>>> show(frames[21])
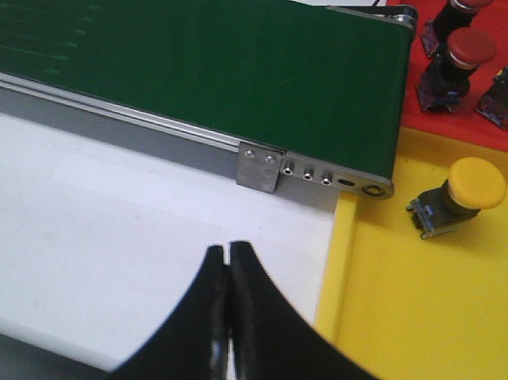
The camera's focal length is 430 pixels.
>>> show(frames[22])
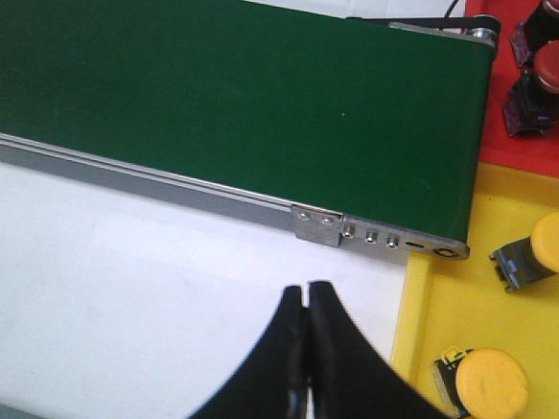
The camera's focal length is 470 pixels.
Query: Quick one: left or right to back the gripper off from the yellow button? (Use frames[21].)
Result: Left.
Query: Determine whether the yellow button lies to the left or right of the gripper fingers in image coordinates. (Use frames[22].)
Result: Right.
